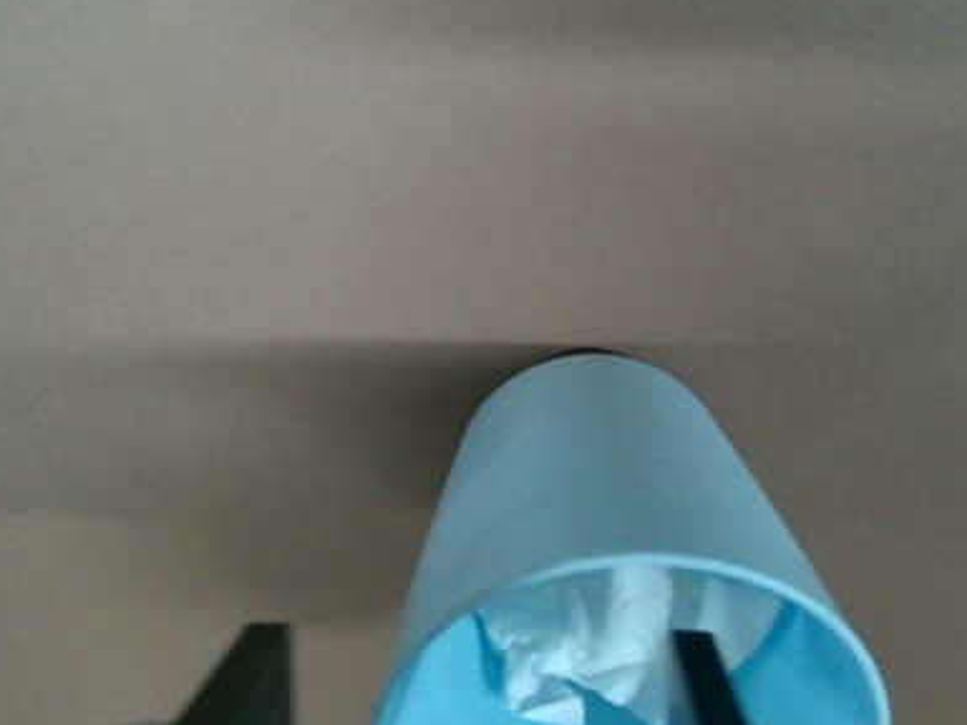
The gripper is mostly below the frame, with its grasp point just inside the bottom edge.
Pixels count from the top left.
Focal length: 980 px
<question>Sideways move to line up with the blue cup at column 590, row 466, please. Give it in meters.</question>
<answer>0.018 meters right, more or less.</answer>
